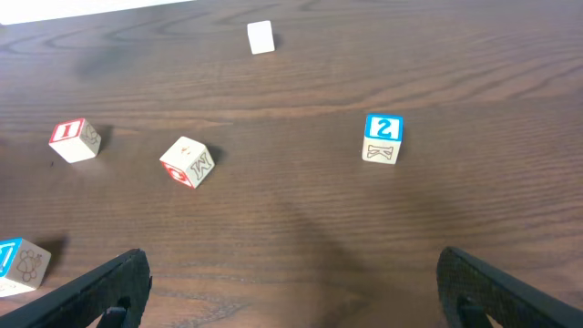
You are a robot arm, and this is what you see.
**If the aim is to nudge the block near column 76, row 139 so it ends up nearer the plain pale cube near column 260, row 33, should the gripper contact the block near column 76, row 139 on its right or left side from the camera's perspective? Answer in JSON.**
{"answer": "left"}

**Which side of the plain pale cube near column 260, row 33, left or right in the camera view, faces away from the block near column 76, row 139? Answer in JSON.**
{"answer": "right"}

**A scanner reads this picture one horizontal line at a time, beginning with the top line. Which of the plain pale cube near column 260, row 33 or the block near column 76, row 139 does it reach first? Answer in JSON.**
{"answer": "the plain pale cube"}

